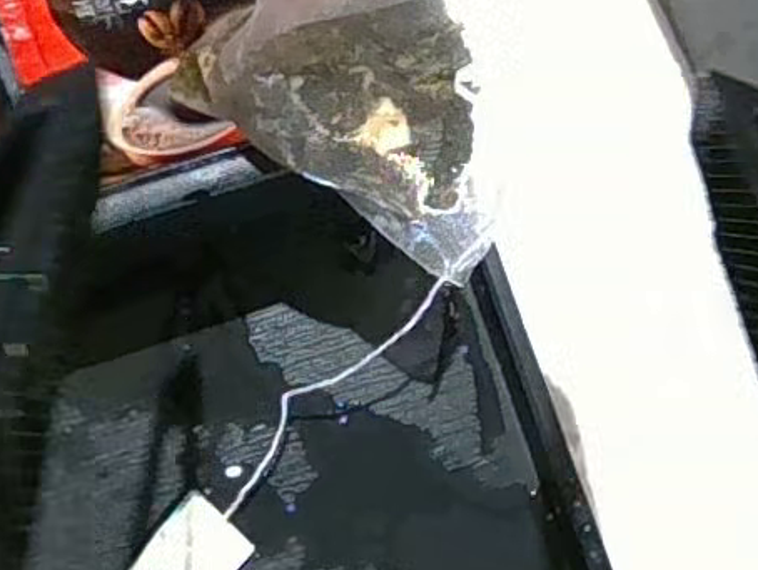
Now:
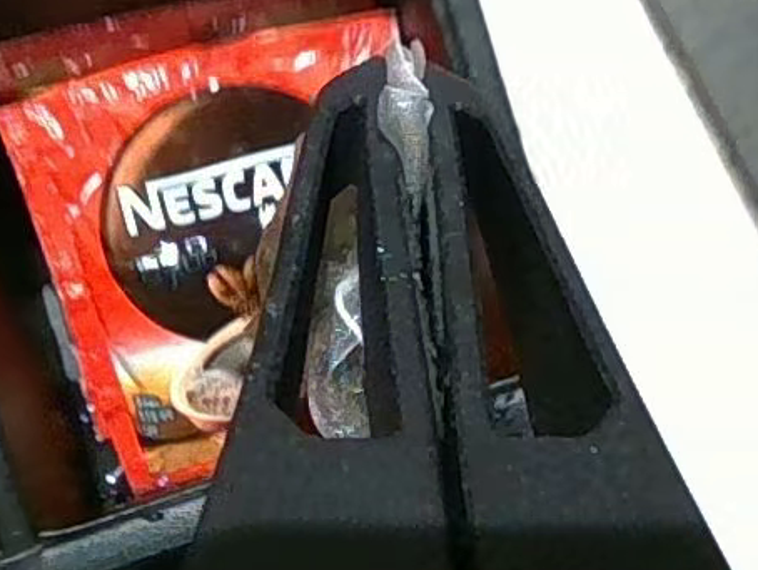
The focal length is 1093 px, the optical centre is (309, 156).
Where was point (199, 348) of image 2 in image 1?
[132, 86]
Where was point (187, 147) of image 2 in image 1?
out of view
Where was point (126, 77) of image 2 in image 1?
out of view
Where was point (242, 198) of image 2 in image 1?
out of view
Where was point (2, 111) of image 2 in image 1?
out of view
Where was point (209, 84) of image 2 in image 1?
out of view
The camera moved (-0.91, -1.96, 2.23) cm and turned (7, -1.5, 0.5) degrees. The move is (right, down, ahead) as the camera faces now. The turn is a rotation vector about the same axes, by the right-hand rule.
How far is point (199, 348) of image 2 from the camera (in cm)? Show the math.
Same point in image 1: (132, 86)
Lens distortion: small
Corrected for the turn = (132, 86) rotated by (-7, 1.5, -0.5) degrees = (161, 221)
Shift in y = 221 - 348 = -127 px
Pixels from centre = 221 - 156 = 65 px
Depth = (focal length · move down - pixels from centre · move ahead) / shift = (1093 · (-1.96) - 65 · 2.23) / (-127) = (-2142.28 - 144.95) / (-127) = -2287.23 / (-127) = 18.0 cm
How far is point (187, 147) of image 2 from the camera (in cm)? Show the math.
Same point in image 1: out of view, so can't triangulate
Depth ≈ 17.0 cm
